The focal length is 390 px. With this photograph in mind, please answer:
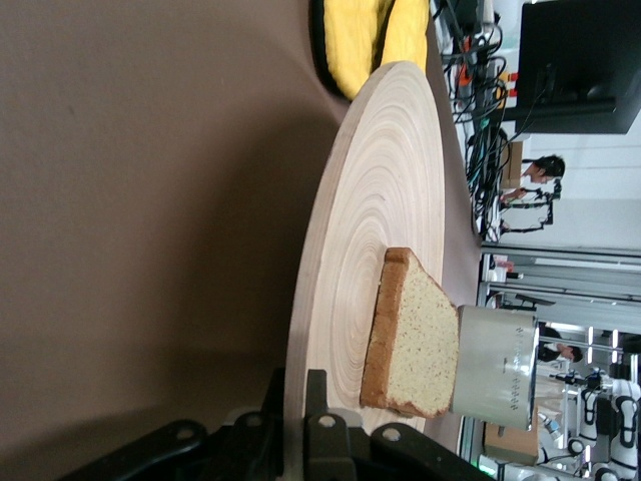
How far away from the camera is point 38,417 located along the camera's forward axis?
119 millimetres

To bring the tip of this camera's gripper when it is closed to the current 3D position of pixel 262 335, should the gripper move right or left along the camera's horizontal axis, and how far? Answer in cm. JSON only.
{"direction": "left", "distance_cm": 2.4}

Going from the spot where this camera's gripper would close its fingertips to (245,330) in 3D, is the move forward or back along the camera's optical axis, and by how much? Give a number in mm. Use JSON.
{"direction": "forward", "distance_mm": 44}

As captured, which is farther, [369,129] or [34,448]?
[369,129]

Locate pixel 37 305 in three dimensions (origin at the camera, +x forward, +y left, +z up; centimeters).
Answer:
(11.6, 8.7, -1.8)

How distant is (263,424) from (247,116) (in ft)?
0.484

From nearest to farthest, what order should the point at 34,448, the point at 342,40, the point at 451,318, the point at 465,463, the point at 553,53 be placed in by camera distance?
the point at 465,463, the point at 34,448, the point at 342,40, the point at 451,318, the point at 553,53

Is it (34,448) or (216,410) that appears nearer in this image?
(34,448)

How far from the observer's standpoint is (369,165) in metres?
0.207

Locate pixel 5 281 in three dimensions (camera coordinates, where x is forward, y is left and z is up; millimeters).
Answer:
(109, 90, -10)

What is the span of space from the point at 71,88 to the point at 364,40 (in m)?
0.223

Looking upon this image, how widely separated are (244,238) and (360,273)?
0.074 meters

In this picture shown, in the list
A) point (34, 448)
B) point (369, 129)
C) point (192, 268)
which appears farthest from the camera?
point (369, 129)

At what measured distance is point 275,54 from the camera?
21.8cm

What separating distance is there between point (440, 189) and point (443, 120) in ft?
1.341

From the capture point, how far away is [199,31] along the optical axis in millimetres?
167

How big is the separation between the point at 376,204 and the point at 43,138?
16.4 centimetres

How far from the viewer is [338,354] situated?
0.217m

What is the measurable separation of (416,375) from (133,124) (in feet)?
0.808

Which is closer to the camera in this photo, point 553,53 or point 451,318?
point 451,318

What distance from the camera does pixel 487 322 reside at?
858mm

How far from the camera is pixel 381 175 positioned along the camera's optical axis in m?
0.227

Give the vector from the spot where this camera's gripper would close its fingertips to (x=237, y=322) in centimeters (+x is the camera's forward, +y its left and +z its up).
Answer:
(3.8, 3.4, 2.2)

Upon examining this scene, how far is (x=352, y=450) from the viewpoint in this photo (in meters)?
0.109

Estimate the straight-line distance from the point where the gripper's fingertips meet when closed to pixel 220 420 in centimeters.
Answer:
5.7

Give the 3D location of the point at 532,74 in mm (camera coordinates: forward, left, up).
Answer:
(995, -540, 440)

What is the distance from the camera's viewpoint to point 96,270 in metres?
0.132
